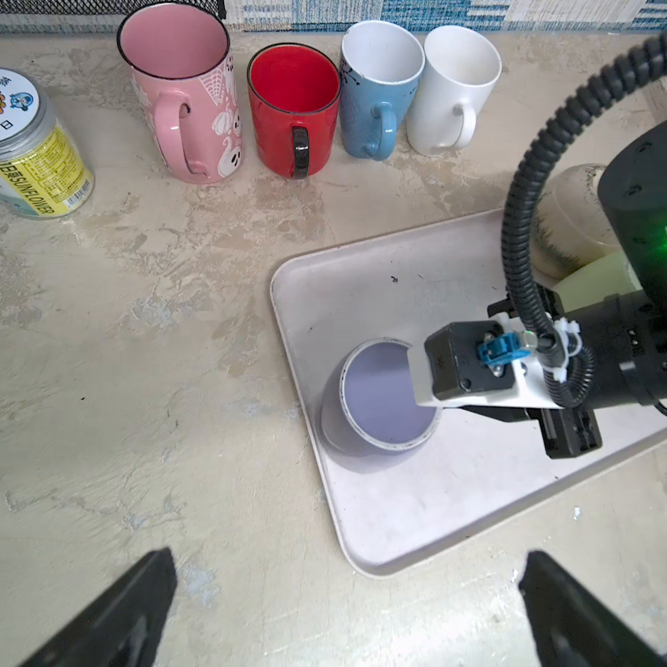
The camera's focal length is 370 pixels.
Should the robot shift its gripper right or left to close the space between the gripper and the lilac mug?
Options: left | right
left
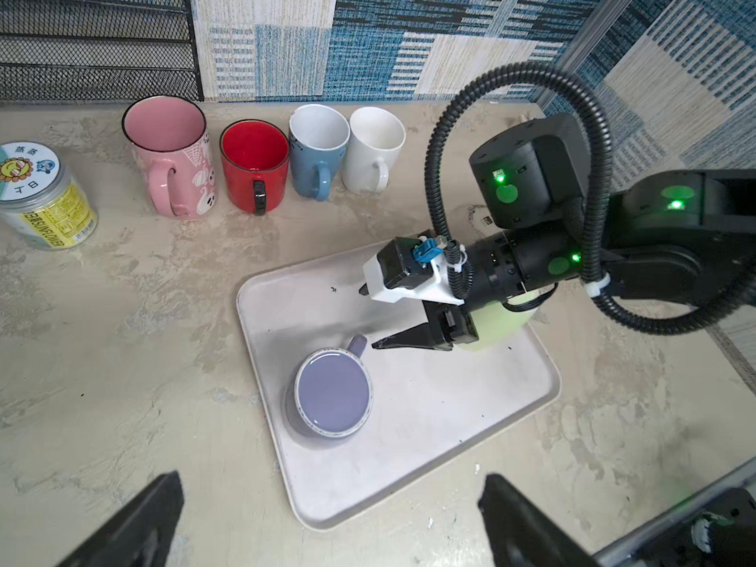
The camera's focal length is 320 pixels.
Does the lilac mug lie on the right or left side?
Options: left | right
left
